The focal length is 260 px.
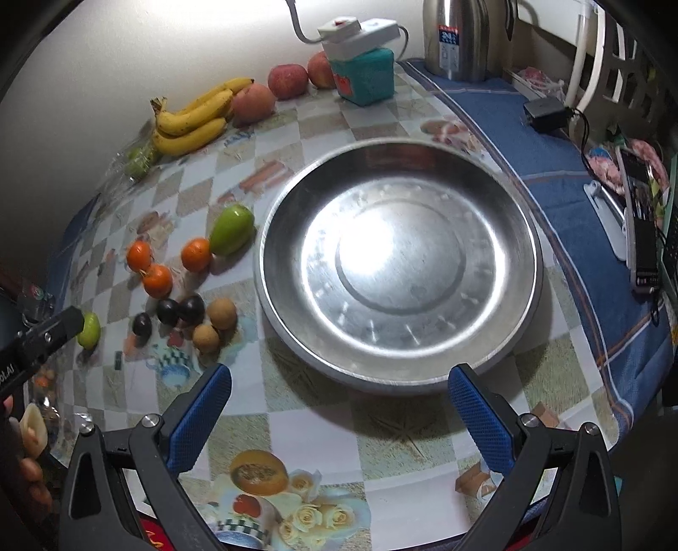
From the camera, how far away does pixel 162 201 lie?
32.8 centimetres

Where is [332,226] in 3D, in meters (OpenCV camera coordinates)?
(-0.005, -0.062, 0.242)

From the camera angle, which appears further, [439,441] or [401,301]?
[401,301]

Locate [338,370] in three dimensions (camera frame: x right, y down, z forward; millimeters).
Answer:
(1, 50, 159)

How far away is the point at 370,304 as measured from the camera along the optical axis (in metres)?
0.207

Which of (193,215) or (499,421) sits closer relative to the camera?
(499,421)

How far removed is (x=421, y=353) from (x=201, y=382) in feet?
0.492

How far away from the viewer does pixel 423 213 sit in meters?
0.230

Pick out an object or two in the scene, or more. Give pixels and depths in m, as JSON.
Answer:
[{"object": "checked tablecloth", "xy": [292, 407], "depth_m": 0.186}, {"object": "steel pan", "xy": [521, 220], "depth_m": 0.175}]

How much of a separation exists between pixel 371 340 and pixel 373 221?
111 mm

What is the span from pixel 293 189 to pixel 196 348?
179 millimetres

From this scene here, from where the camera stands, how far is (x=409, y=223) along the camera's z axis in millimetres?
229

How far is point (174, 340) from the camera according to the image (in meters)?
0.230

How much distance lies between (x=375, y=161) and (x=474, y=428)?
0.250 m

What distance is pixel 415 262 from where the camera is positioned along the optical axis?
21.3 cm

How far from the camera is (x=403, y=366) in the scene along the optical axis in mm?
175

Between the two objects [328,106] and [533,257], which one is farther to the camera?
[328,106]

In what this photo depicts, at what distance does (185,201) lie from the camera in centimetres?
31.2
